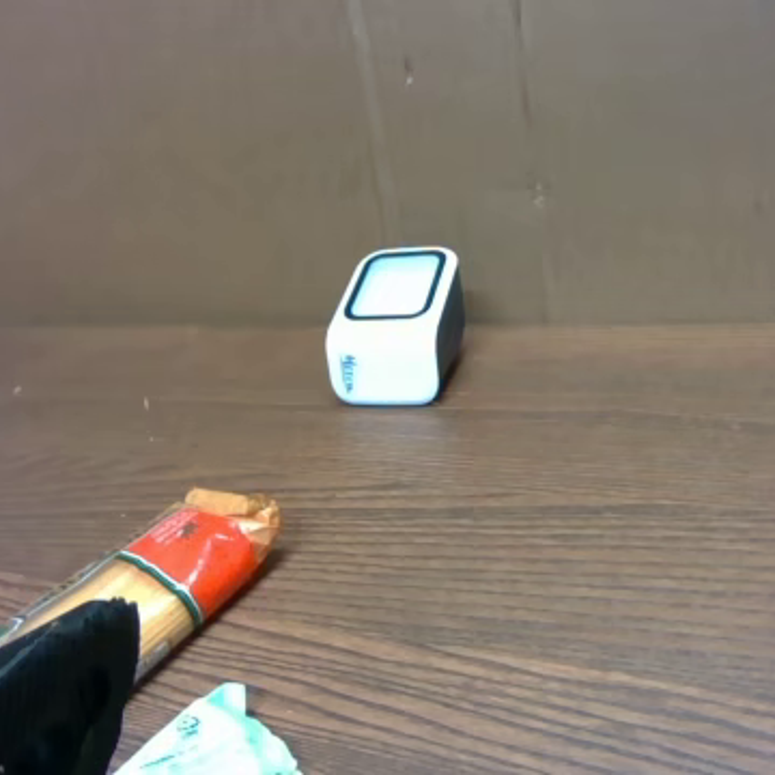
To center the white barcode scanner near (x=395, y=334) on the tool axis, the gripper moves 5.7 cm left and 11.1 cm down.
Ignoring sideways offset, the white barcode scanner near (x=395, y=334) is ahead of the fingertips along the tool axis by 41.5 cm.
